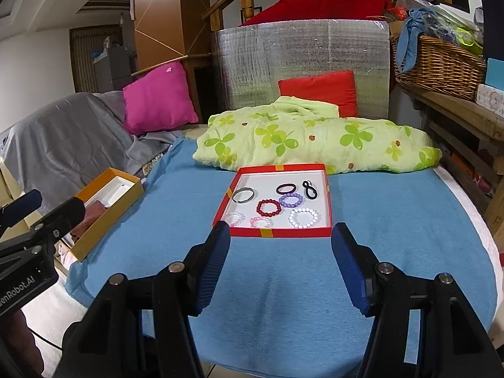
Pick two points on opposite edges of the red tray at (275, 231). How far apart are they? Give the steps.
Real size: about 28.3 cm
Edge pixels: (221, 202), (330, 200)
Size in the image = sqrt((330 - 221)^2 + (202 - 200)^2) = 109 px
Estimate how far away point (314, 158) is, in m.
0.657
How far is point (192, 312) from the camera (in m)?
0.063
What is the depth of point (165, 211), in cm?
56.5
